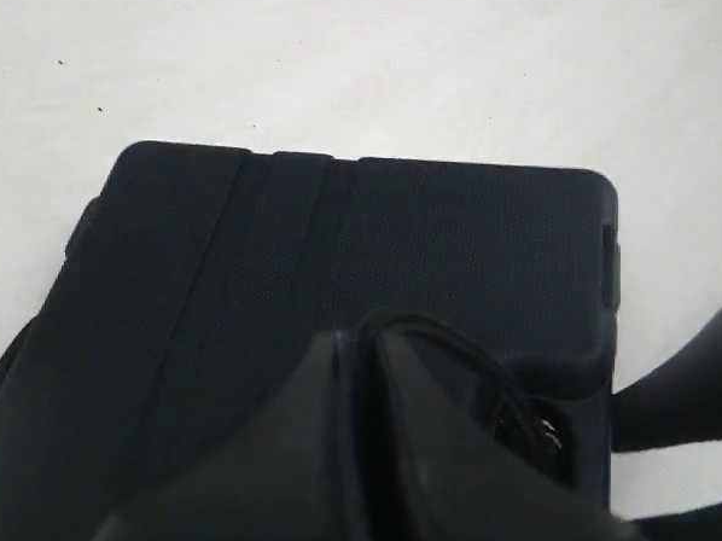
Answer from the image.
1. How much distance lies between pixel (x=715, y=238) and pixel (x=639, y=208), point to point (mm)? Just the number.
78
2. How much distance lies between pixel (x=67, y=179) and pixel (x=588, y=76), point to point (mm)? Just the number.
425
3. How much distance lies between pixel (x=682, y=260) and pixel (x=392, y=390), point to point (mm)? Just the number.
452
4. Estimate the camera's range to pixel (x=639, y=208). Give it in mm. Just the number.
473
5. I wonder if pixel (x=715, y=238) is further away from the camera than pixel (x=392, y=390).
yes
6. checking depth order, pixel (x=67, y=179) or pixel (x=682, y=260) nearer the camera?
pixel (x=67, y=179)
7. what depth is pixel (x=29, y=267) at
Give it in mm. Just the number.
289
